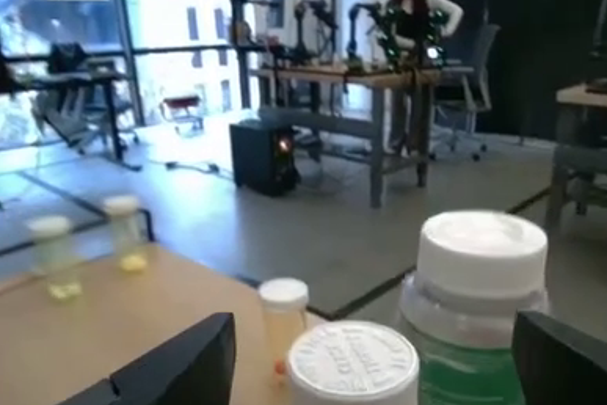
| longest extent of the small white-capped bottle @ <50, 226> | 63 millimeters |
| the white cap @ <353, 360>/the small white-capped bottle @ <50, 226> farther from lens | the small white-capped bottle |
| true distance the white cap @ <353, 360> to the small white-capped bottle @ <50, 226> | 307 millimeters |
